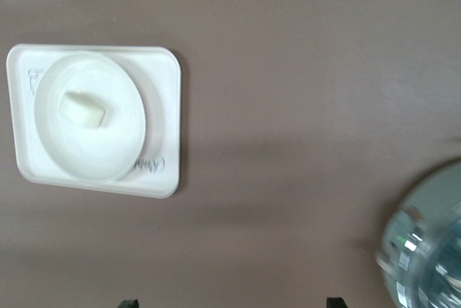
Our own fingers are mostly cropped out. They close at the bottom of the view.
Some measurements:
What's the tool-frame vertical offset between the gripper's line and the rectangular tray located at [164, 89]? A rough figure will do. Up: 17 cm.
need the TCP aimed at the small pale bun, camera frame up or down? Up.
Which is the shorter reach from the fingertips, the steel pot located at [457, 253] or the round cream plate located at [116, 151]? The steel pot.
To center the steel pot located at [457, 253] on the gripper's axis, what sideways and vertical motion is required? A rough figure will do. Right: 26 cm, then down: 4 cm.
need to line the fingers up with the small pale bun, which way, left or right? Left.
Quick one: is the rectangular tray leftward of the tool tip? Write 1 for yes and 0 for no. 1
